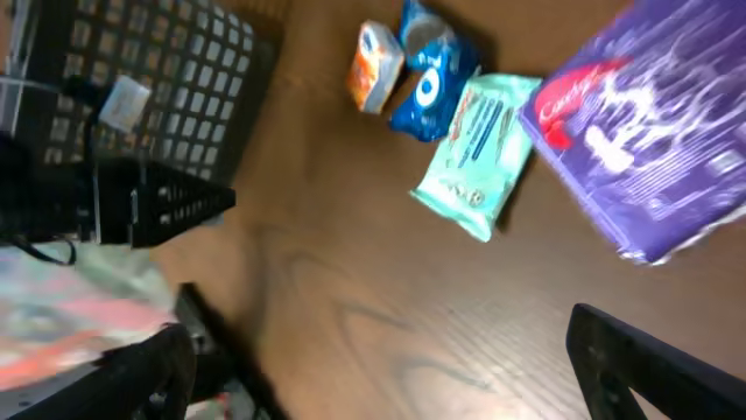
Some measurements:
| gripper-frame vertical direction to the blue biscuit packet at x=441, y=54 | up |
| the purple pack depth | 7.8 inches |
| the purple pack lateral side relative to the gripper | right |
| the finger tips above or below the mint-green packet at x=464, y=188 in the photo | below |
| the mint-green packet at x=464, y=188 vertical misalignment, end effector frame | down by 1.5 inches |
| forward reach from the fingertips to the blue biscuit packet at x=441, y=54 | 10.0 inches |
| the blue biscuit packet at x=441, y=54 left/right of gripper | right |
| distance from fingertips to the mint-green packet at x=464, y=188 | 8.8 inches |
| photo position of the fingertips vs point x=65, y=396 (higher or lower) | higher |
